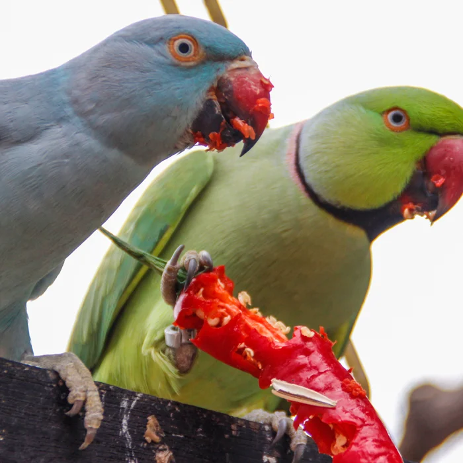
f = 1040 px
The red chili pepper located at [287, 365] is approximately 2.0 cm in width.
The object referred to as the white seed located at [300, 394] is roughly 1.6 cm long.
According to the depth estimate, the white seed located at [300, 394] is 25.0 cm from the camera.
